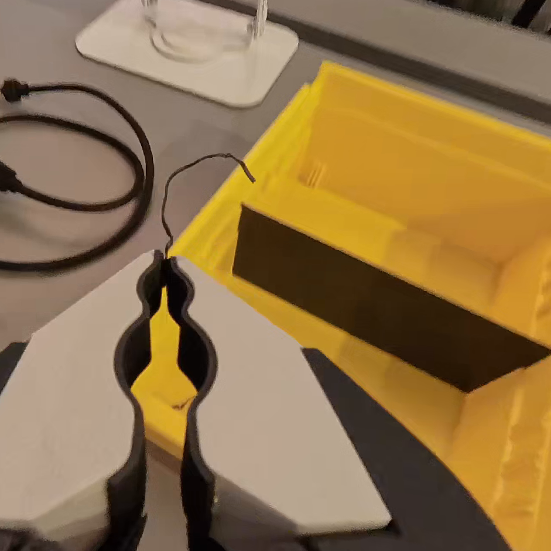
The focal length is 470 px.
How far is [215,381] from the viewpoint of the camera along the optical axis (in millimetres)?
85

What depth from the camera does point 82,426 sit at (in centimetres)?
7.0

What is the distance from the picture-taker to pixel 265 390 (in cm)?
8.5

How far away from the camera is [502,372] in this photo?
1.087 ft

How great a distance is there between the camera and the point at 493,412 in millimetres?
320

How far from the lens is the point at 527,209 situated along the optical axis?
40.7cm

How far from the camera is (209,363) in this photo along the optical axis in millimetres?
92

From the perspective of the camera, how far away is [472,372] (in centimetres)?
34.4

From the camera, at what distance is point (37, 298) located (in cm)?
32.1
